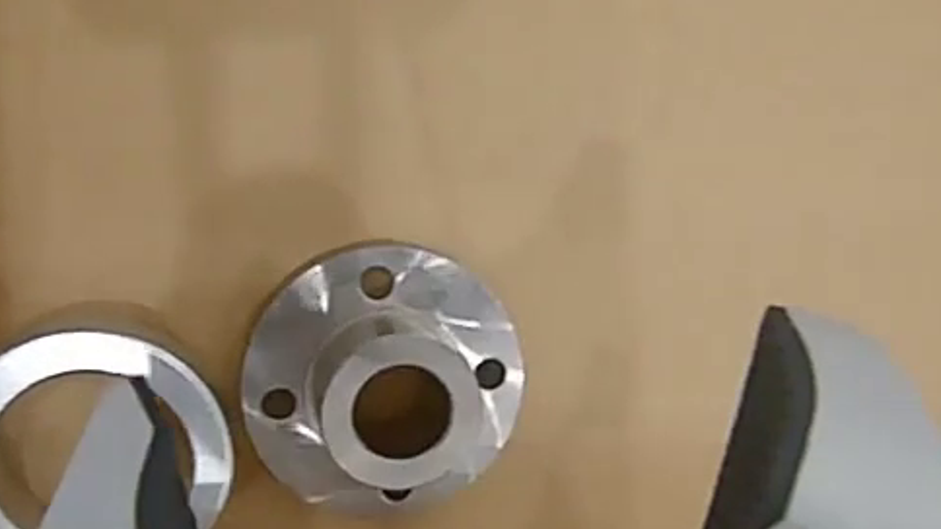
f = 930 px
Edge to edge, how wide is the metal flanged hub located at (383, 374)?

5.4 cm

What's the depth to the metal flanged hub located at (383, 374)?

18.5 cm

